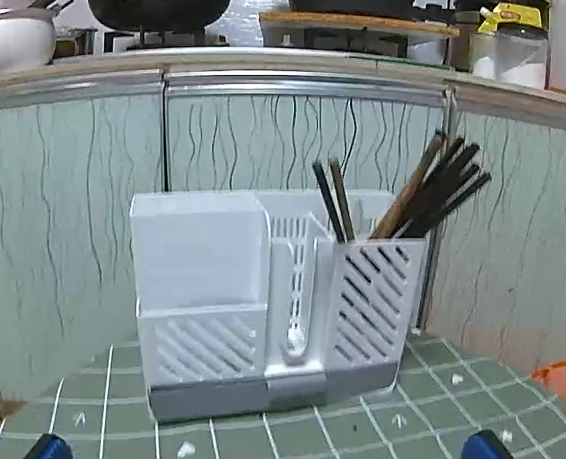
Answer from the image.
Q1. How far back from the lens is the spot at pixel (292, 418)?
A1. 39.8 centimetres

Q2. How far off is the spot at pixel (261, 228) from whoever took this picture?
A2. 36.4 centimetres

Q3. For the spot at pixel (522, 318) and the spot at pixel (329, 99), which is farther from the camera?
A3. the spot at pixel (522, 318)

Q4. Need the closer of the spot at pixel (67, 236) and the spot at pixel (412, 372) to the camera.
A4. the spot at pixel (412, 372)

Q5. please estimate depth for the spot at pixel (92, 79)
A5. 68.8 centimetres

